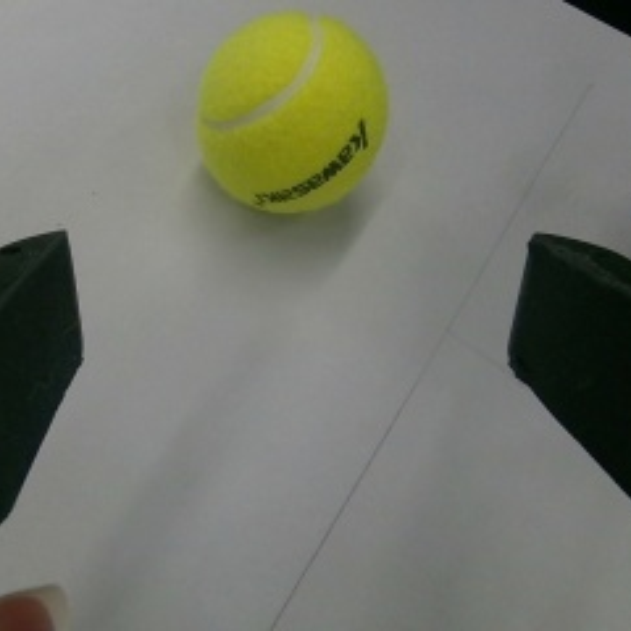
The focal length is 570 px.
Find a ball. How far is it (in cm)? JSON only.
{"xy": [293, 111], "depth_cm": 17.1}
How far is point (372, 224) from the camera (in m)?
0.229
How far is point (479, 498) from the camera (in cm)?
18.5
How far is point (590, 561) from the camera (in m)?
0.182
